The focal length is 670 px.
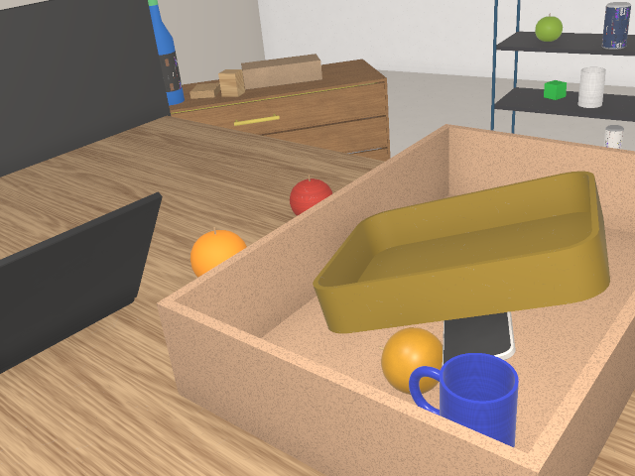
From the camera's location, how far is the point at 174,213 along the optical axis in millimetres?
1161

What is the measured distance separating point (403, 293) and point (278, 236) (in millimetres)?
182

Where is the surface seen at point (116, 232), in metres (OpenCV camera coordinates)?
(-0.222, -0.006, 0.743)

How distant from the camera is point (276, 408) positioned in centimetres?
62.3

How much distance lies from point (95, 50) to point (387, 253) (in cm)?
93.7

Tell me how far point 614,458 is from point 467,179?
56.4 cm

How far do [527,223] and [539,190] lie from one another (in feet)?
0.144

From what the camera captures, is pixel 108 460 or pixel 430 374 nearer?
pixel 430 374

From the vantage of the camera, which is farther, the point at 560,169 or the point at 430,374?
the point at 560,169

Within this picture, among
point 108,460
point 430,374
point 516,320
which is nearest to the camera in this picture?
point 430,374

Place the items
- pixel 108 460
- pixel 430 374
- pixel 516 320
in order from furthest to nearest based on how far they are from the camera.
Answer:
pixel 516 320
pixel 108 460
pixel 430 374

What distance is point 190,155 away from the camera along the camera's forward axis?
1.415m

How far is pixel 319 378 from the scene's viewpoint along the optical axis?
22.05 inches

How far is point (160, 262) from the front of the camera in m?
1.010

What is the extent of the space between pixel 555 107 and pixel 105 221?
69.24 inches

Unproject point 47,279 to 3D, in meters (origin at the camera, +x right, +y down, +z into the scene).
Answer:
(-0.288, 0.044, 0.714)

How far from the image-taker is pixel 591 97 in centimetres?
206.8

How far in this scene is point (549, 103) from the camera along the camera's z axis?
2158 millimetres

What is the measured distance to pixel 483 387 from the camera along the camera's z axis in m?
0.632

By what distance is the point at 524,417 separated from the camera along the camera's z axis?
2.150ft

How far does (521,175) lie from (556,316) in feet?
0.976

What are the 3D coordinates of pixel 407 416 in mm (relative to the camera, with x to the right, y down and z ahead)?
(68, 135, 510)

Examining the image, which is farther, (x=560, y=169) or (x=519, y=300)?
(x=560, y=169)
